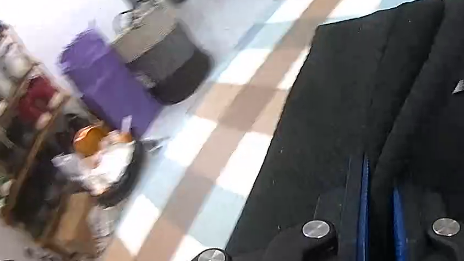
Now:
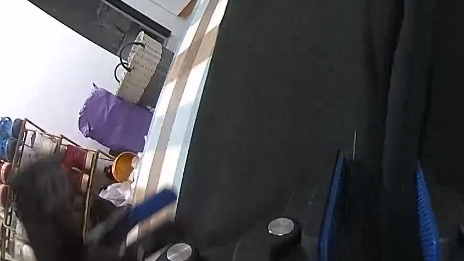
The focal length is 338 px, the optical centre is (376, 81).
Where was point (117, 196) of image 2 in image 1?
[74, 170]
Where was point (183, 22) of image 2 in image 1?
out of view
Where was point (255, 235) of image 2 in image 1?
on the gripper
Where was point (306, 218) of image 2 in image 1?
on the gripper
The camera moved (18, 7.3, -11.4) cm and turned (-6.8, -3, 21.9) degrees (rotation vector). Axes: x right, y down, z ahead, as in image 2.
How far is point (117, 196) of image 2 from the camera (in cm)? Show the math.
In image 1: (74, 170)
Lens distortion: too large to triangulate
Depth ≈ 78.2 cm
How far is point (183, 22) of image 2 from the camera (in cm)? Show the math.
In image 1: out of view, so can't triangulate
Depth ≈ 264.7 cm
